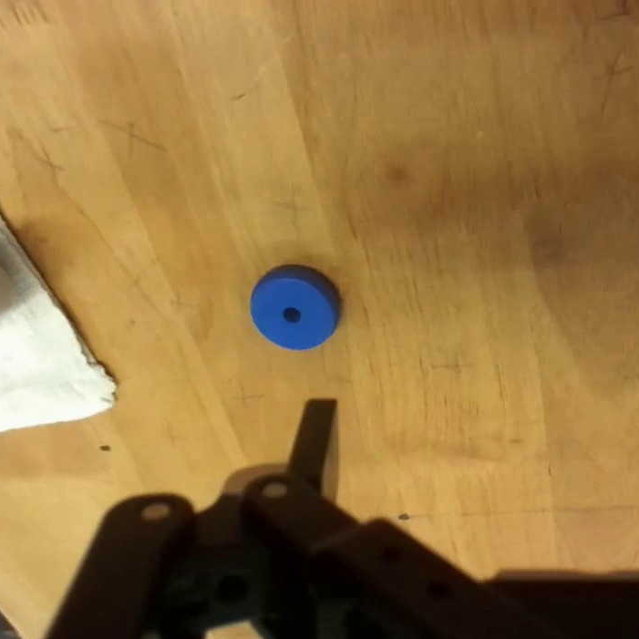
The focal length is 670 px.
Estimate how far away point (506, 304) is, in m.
0.276
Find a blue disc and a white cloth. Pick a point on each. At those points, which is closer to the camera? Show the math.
Blue disc: pixel (293, 294), depth ≈ 27.4 cm
White cloth: pixel (18, 379), depth ≈ 32.0 cm
Depths: 27.4 < 32.0
Answer: blue disc
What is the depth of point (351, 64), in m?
0.230
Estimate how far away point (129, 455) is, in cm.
35.4
